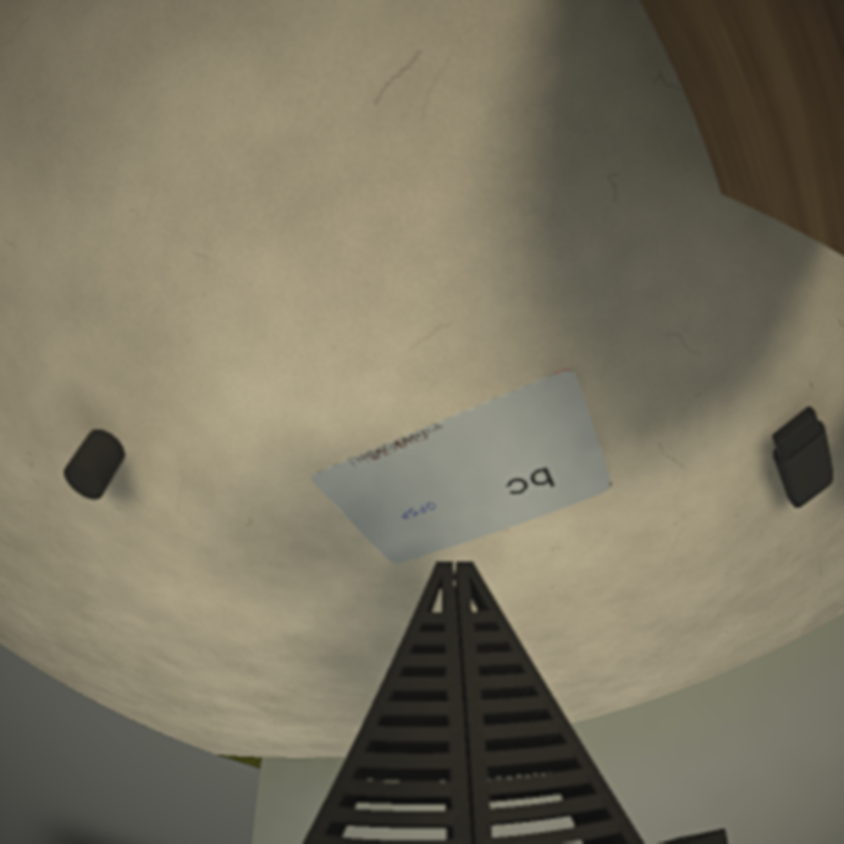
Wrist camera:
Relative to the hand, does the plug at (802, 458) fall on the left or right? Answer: Easy: right.
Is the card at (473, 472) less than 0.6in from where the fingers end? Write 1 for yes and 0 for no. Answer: 0
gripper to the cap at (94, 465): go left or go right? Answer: Left, no doubt.
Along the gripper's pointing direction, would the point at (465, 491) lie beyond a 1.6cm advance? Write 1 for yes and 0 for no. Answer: 1
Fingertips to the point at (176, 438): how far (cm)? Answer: Distance is 9.4cm.
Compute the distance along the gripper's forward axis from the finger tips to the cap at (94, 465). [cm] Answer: Still 1.7cm.
